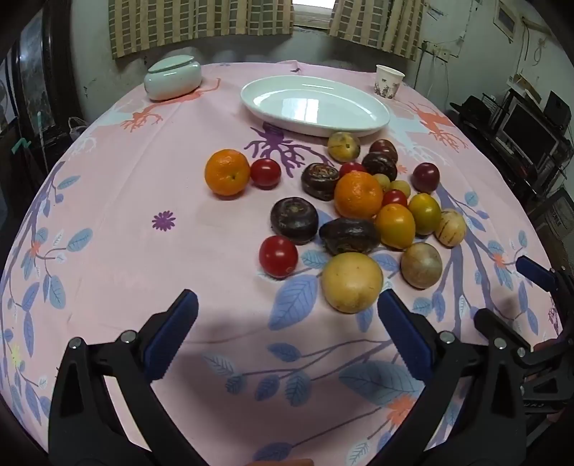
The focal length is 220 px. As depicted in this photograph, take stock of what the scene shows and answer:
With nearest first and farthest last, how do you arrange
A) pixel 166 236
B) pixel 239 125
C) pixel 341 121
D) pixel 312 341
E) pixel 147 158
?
pixel 312 341, pixel 166 236, pixel 147 158, pixel 239 125, pixel 341 121

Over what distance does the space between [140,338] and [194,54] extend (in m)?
1.216

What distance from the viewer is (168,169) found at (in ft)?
0.758

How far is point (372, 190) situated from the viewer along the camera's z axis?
0.610ft

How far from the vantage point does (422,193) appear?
194 millimetres

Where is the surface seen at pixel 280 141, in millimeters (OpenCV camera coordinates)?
(-9, -114, 275)

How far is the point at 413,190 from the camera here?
24.8 centimetres

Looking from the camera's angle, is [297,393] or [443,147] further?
[443,147]

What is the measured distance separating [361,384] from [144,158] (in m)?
0.338

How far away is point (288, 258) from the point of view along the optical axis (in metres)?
0.157

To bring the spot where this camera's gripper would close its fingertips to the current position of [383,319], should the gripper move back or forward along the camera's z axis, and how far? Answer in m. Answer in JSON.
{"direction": "back", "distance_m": 0.031}

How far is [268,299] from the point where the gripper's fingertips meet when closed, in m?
0.034

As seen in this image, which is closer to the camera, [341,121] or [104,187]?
[104,187]

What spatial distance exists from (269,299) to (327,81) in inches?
17.77

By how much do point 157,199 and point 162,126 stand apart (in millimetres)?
171

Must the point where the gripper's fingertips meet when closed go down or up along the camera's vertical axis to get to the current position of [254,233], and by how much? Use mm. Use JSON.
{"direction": "up", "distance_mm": 29}

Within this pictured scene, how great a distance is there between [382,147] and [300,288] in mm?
200

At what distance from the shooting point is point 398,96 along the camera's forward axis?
0.463 meters

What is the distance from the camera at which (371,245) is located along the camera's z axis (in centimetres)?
16.1

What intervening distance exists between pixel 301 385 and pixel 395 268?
0.126 m

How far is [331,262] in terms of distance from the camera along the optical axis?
15.6 centimetres

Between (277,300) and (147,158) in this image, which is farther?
(147,158)

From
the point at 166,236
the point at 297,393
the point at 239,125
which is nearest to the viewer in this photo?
the point at 297,393

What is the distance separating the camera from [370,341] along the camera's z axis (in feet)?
0.456

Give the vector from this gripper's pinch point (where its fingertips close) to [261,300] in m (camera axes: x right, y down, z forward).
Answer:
(-0.018, 0.019, 0.025)

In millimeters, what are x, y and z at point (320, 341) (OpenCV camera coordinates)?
(23, 80, 138)

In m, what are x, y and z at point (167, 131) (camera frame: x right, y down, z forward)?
(-0.182, -0.147, 0.279)
